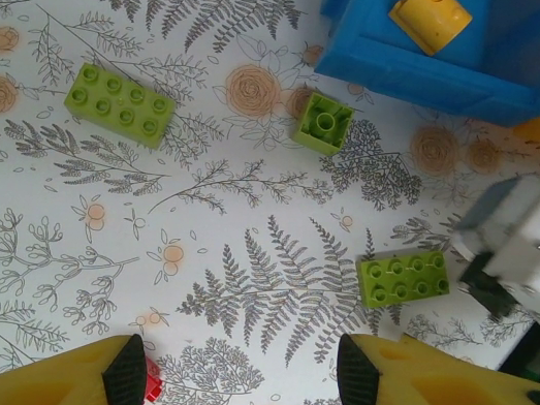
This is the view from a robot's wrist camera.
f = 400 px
[request] Answer false or true: the yellow brick @ (430, 14) is to the left of the small square green brick @ (323, 123).
[reply] False
[request] If this photo were mirrored left-to-right, would the yellow brick @ (430, 14) then appear to the left of the long green brick @ (118, 104)?
[reply] Yes
[request] If the arm is centered on the long green brick @ (118, 104) and needs to be centered on the small square green brick @ (323, 123), does it move left or right in the camera view?
[reply] Right
[request] Using clock directions with 12 straight ahead, is the blue container @ (437, 71) nearer 9 o'clock or 3 o'clock for someone in front of the camera facing it?
[reply] 9 o'clock
